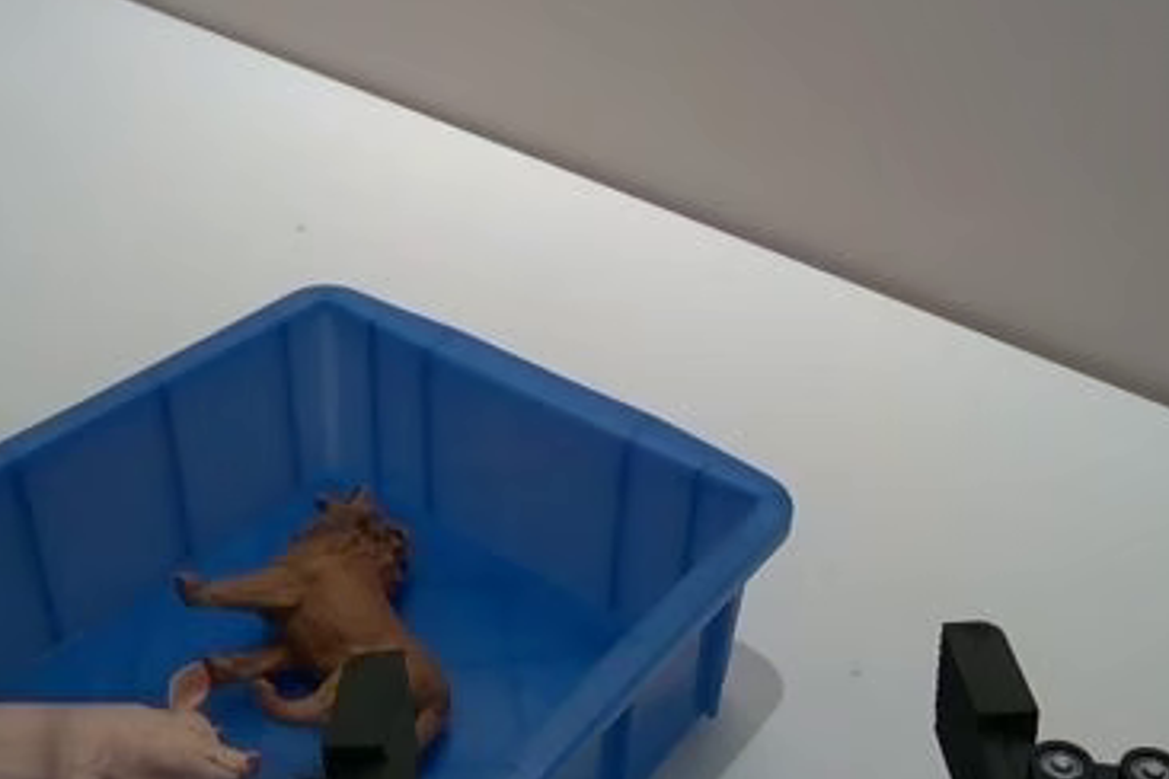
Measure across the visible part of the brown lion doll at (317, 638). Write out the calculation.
Real size ≈ 6.2 cm
Edge pixels: (182, 675), (401, 616)
Apparent size = √((401 - 182)² + (675 - 616)²) = 227 px
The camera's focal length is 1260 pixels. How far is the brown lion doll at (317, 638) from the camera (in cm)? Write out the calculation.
Distance from the camera = focal length · real size / apparent size = 1260 · 6.2 / 227 = 34.4 cm
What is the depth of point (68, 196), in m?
0.590
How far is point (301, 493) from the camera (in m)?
0.420
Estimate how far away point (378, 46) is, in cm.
72.2
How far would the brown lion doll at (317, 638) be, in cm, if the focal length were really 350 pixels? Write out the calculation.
Distance from the camera = focal length · real size / apparent size = 350 · 6.2 / 227 = 9.6 cm
